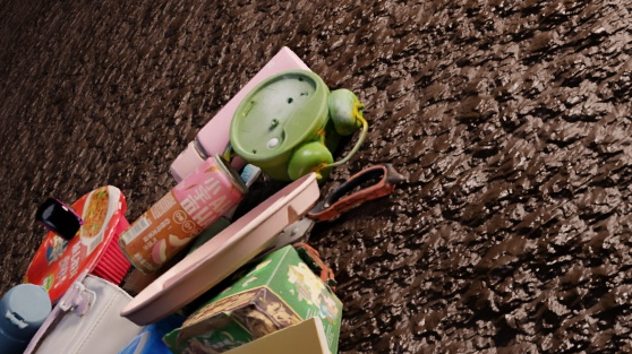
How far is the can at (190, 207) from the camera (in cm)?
113.5
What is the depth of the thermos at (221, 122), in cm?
121.9
